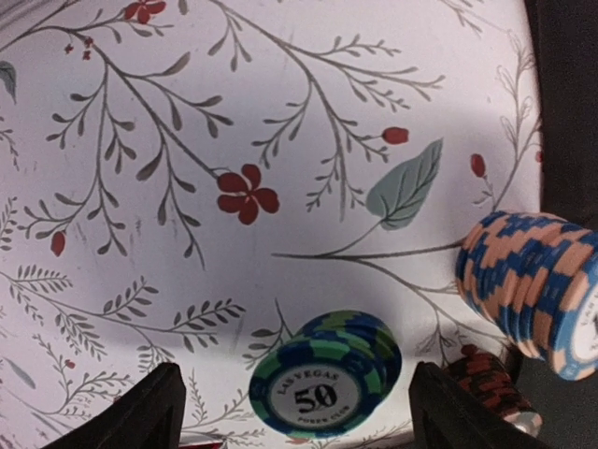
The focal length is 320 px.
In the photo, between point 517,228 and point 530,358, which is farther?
point 530,358

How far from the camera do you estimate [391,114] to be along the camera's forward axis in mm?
91

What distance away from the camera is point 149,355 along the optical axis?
0.109 meters

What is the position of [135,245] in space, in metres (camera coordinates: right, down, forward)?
(-0.055, 0.009, 0.100)

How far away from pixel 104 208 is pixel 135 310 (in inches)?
1.54

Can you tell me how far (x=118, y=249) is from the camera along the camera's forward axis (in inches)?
3.96

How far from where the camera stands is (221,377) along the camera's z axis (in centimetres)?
11.0

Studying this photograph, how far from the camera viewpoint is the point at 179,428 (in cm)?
8.6

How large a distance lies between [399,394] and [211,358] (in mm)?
75

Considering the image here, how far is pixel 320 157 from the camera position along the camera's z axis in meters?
0.094

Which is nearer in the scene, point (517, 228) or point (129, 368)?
point (517, 228)

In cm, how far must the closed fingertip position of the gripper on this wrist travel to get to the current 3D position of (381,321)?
3.5

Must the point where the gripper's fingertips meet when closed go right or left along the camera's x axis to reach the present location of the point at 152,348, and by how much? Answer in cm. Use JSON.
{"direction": "left", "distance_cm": 5.6}

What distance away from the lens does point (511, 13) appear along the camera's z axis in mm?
81

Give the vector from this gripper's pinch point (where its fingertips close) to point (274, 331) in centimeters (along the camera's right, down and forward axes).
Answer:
(-0.8, -1.3, 1.2)

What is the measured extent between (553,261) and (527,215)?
2.4cm

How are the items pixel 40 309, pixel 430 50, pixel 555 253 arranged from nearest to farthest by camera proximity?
pixel 555 253 → pixel 430 50 → pixel 40 309

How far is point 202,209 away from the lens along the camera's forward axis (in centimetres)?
9.7

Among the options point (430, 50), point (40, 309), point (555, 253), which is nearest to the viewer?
point (555, 253)

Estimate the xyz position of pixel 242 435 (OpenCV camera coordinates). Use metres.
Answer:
(-0.024, 0.094, 0.117)

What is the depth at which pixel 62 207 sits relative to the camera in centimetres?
9.8

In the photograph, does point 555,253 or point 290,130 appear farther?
point 290,130

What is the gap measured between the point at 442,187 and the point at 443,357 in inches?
2.61

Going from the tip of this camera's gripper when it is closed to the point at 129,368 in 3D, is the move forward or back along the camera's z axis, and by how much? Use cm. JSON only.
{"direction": "forward", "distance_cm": 1.8}

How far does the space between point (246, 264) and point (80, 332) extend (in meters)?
0.083

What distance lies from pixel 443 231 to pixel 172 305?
0.096m

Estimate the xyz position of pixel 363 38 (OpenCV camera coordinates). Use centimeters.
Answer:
(2.1, -5.6, 8.6)
